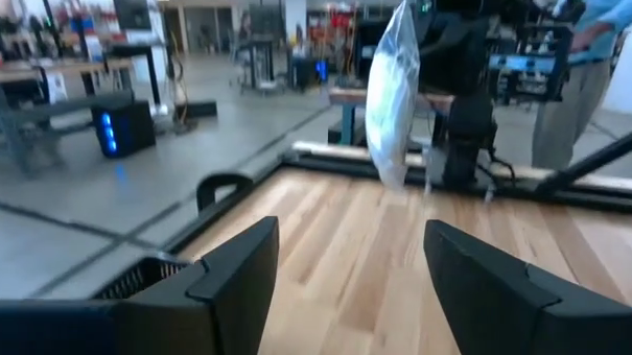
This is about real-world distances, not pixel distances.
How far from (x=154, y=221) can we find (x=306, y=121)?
2490mm

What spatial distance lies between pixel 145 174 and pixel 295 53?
313.3cm

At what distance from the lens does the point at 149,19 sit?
163.96 inches

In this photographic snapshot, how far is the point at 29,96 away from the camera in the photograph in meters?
3.26

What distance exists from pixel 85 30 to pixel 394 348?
14.300 feet

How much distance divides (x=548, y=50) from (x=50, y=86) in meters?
4.28

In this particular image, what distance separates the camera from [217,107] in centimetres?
489.7

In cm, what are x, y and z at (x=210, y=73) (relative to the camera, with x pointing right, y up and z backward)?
(-169.8, 167.3, -548.6)

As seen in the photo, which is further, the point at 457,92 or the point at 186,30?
the point at 186,30

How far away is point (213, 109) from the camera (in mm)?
4498

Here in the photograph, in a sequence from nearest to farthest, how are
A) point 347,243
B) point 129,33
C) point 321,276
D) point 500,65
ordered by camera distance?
point 500,65 → point 321,276 → point 347,243 → point 129,33

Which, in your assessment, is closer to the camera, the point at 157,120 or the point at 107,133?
the point at 107,133

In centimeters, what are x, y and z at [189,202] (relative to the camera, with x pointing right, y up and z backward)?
(-88.1, -17.2, -237.2)

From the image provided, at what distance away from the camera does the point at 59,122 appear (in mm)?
3573

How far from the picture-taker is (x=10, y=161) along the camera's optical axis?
10.194 ft

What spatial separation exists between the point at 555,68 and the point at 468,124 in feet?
1.12

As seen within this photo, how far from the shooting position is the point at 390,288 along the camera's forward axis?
402mm

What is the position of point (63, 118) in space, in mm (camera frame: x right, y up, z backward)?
(-2728, 636, -3672)

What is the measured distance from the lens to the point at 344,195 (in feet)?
2.07

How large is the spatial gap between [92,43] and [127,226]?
8.379ft

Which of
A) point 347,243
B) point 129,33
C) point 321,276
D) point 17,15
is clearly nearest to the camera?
point 321,276

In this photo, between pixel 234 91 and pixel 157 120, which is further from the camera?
pixel 234 91

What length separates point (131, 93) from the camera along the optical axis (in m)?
3.65
